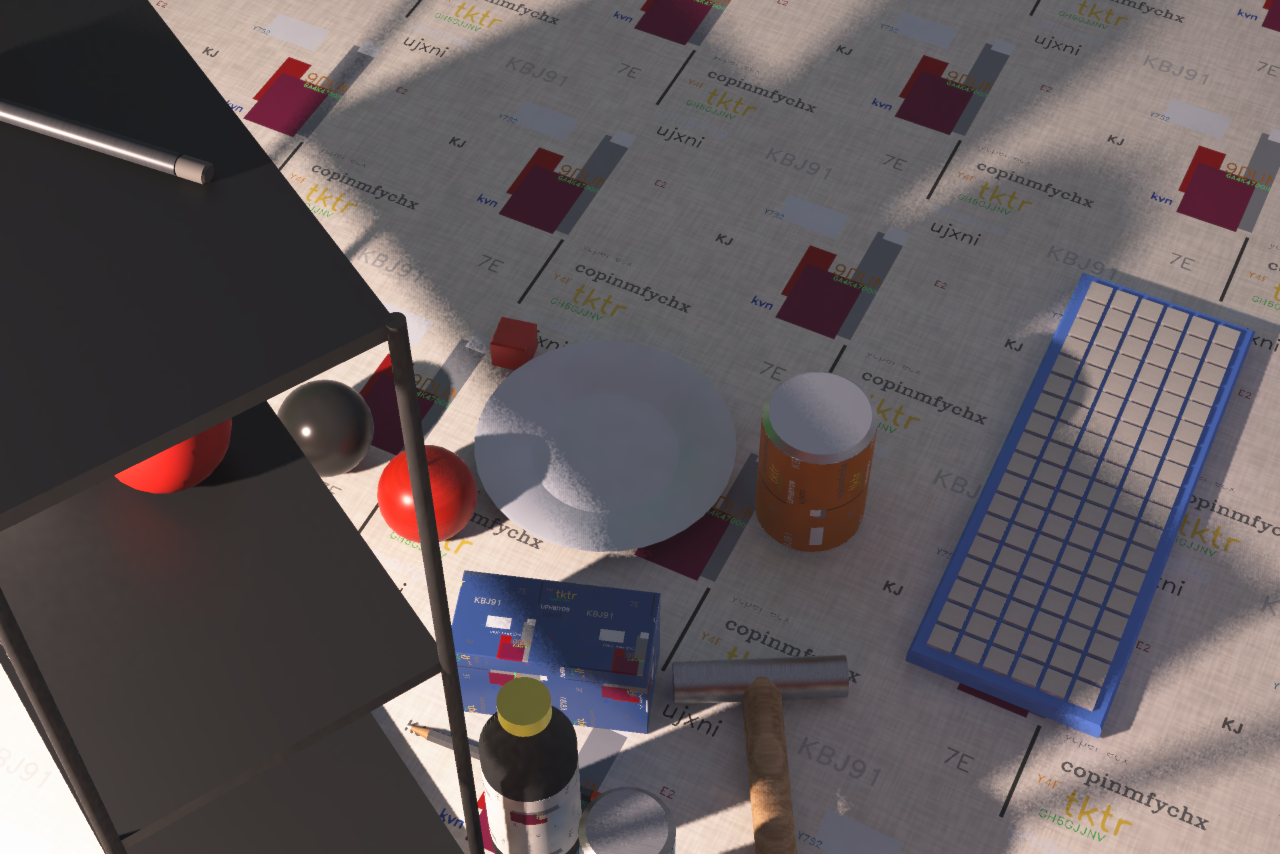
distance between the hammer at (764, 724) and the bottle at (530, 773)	0.2 m
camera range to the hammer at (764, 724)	1.3 m
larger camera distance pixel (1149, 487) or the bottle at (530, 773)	pixel (1149, 487)
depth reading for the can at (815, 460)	1.3 m
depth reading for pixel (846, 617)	1.3 m
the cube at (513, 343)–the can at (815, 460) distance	0.3 m
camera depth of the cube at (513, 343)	1.4 m
